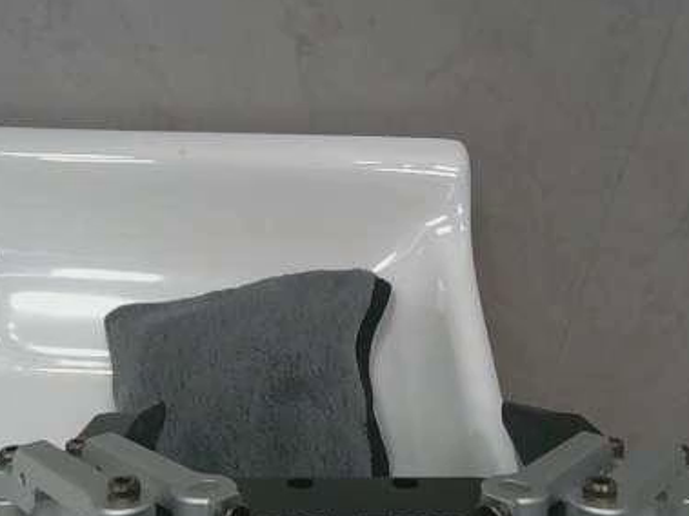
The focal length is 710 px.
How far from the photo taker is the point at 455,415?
0.25m

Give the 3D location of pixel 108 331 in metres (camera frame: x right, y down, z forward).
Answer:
(-0.103, 0.032, 0.300)

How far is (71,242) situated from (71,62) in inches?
3.15

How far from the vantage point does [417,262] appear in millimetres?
307

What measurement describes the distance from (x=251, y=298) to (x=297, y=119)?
88 mm

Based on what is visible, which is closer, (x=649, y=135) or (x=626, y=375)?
(x=649, y=135)

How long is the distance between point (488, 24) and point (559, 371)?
0.24 metres

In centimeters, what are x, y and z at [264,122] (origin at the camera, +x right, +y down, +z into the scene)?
(-3.8, -6.3, 32.8)

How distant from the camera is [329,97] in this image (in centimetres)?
32.1

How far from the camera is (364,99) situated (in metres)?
0.32

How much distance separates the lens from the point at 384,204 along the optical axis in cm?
31.3

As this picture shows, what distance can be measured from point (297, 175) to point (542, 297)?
174 millimetres

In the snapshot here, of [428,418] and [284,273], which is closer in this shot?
[428,418]

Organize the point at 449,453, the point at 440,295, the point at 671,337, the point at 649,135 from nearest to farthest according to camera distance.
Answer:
the point at 449,453
the point at 440,295
the point at 649,135
the point at 671,337

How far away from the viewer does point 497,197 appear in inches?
14.30

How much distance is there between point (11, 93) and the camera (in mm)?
311

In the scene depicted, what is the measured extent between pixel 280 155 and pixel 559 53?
0.424 ft

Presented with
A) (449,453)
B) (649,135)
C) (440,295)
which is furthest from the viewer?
(649,135)

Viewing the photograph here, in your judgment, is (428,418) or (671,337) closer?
(428,418)

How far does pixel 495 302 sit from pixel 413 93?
0.470 feet

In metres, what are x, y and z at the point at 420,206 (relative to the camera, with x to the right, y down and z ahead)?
(0.032, -0.022, 0.311)

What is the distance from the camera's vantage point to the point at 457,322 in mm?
277

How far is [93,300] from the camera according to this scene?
31.3 cm
